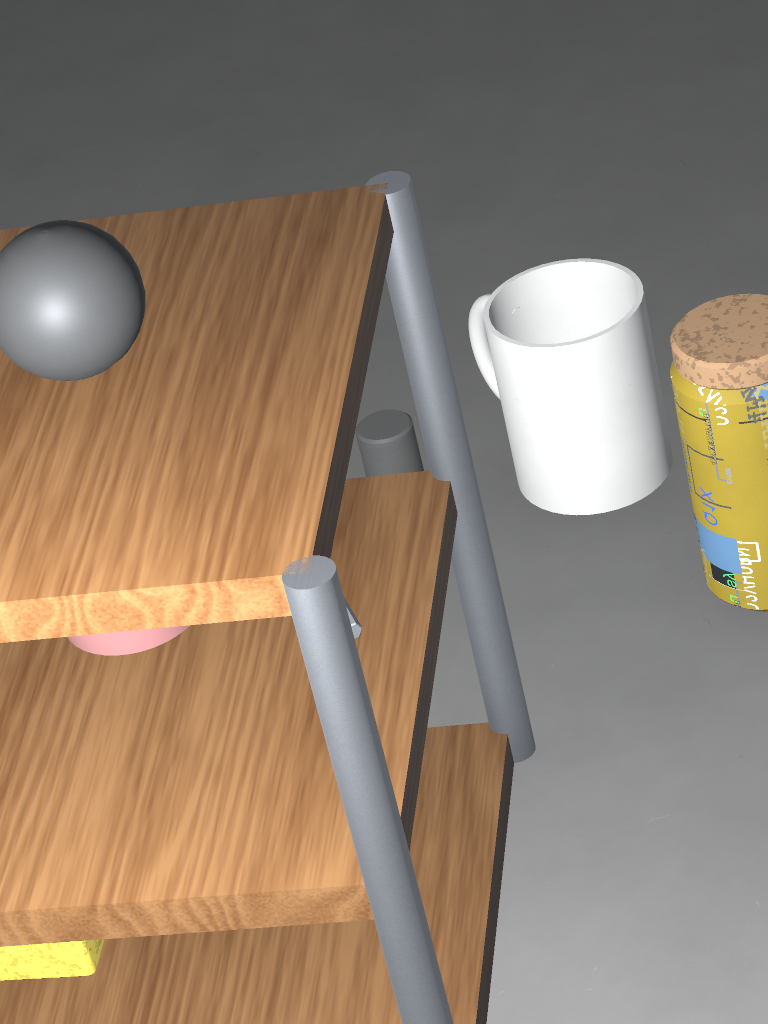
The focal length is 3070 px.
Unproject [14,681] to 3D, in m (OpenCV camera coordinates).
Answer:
(-0.154, 0.071, 1.282)

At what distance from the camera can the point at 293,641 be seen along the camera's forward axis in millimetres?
1267

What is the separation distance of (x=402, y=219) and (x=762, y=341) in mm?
225

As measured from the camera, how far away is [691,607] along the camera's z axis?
4.919 ft

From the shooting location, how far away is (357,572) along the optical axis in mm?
1297

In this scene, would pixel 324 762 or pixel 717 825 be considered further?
pixel 717 825

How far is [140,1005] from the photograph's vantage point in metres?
1.321

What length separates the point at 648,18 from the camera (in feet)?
6.609

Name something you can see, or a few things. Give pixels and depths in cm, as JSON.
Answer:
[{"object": "cylinder", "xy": [388, 443], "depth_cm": 159.3}]

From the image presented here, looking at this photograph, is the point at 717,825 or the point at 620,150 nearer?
the point at 717,825

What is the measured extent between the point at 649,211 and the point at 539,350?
1.037 ft

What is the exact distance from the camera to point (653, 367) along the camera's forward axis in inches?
61.49

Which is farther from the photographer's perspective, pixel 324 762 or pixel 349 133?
pixel 349 133

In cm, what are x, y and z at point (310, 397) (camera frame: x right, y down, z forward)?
(-2.7, -4.3, 114.3)

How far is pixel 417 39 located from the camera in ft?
6.745

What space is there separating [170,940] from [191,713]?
15.4cm

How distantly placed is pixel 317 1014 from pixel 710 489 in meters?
0.325

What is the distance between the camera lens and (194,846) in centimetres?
117.4
